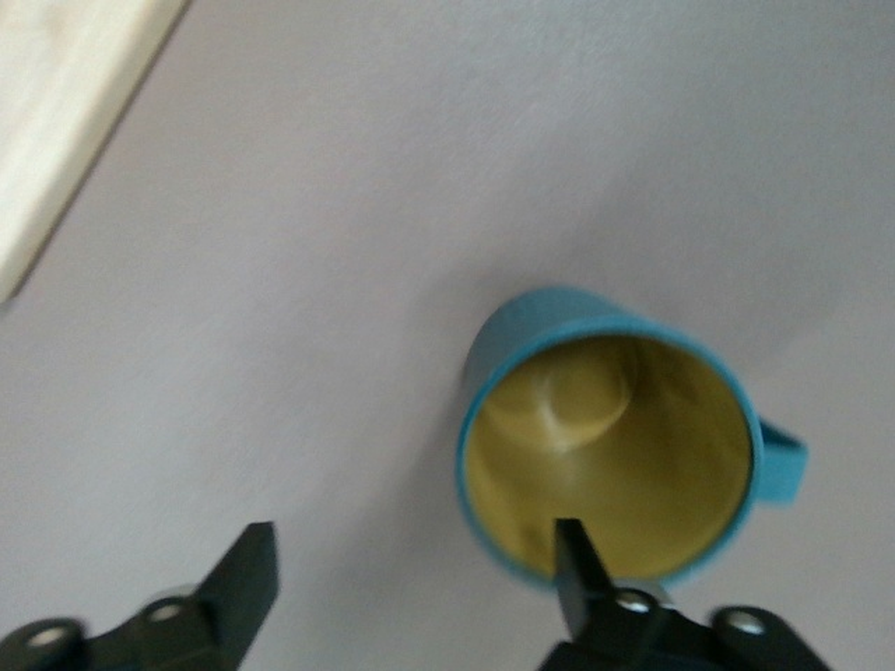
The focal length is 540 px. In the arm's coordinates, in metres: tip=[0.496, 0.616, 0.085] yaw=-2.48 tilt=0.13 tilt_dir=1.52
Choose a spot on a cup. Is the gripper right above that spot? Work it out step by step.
Cup: at (604, 420)
Going straight down, the gripper lands at: (441, 426)
Offset right in the picture ≈ 0.073 m
Offset up in the picture ≈ 0.005 m
Picture right, in the arm's axes = (cos(yaw), sin(yaw)) = (cos(-2.48), sin(-2.48)) = (-0.789, -0.614)
Picture up, in the arm's axes = (-sin(yaw), cos(yaw)) = (0.614, -0.789)
Move = offset right × picture right + offset up × picture up = 0.073 × (-0.789, -0.614) + 0.005 × (0.614, -0.789) = (-0.055, -0.049) m
New position = tip + move = (0.496, 0.616) + (-0.055, -0.049) = (0.441, 0.567) m
Length of the move = √((-0.055)² + (-0.049)²) = 0.074 m
Lined up (within 0.02 m)? 0.074 ≥ 0.02, so no
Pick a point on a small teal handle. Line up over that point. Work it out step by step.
Small teal handle: at (785, 462)
Going straight down, the gripper lands at: (441, 426)
Offset right in the picture ≈ 0.117 m
Offset up in the picture ≈ 0.015 m, ignoring height (the point only appears below the landing spot because of the viewpoint)
Picture right, in the arm's axes = (cos(yaw), sin(yaw)) = (cos(-2.48), sin(-2.48)) = (-0.789, -0.614)
Picture up, in the arm's axes = (-sin(yaw), cos(yaw)) = (0.614, -0.789)
Move = offset right × picture right + offset up × picture up = 0.117 × (-0.789, -0.614) + 0.015 × (0.614, -0.789) = (-0.083, -0.084) m
New position = tip + move = (0.496, 0.616) + (-0.083, -0.084) = (0.413, 0.532) m
Length of the move = √((-0.083)² + (-0.084)²) = 0.118 m
Lined up already (within 0.02 m)? 0.118 ≥ 0.02, so no
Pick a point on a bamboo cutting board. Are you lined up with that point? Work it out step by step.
Bamboo cutting board: at (76, 56)
Going straight down, the gripper lands at: (441, 426)
Offset right in the picture ≈ -0.133 m
Offset up in the picture ≈ 0.156 m
Picture right, in the arm's axes = (cos(yaw), sin(yaw)) = (cos(-2.48), sin(-2.48)) = (-0.789, -0.614)
Picture up, in the arm's axes = (-sin(yaw), cos(yaw)) = (0.614, -0.789)
Move = offset right × picture right + offset up × picture up = -0.133 × (-0.789, -0.614) + 0.156 × (0.614, -0.789) = (0.201, -0.041) m
New position = tip + move = (0.496, 0.616) + (0.201, -0.041) = (0.697, 0.575) m
Length of the move = √(0.201² + (-0.041)²) = 0.205 m
Lined up (within 0.02 m)? 0.205 ≥ 0.02, so no
